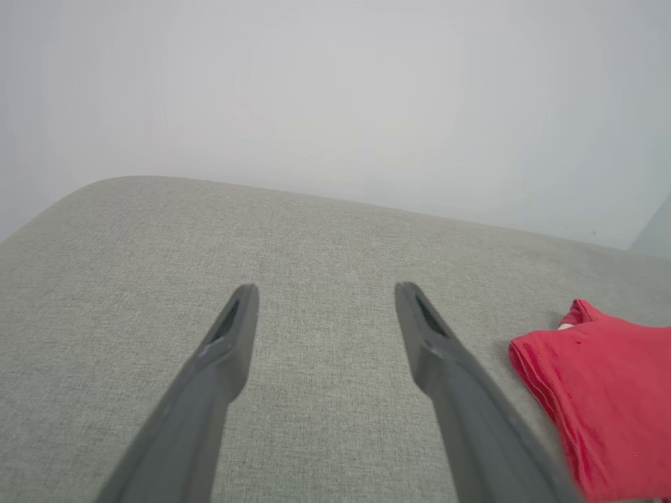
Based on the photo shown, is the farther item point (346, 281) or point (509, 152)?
point (509, 152)

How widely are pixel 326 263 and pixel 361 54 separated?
1.210 ft

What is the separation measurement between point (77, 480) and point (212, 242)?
0.701 feet

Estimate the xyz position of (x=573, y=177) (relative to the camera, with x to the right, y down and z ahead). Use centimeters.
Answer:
(45.4, -14.2, 65.1)

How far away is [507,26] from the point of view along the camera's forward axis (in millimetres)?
504

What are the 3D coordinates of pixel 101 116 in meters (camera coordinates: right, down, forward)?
(-0.391, -0.226, 0.548)

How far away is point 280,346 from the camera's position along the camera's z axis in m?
0.247

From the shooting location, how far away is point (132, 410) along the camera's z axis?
0.649ft

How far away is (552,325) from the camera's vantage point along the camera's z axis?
309 mm

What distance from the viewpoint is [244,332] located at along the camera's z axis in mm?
86

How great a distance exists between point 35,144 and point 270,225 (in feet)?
1.683

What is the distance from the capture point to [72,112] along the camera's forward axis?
1.774 ft

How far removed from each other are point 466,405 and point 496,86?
0.620m

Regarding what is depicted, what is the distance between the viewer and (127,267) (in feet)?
0.969

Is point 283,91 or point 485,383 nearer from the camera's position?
point 485,383

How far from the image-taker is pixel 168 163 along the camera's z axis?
1.955 ft

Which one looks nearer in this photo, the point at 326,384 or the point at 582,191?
the point at 326,384

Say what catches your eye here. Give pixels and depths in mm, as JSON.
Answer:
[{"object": "garment", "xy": [651, 399], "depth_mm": 222}]
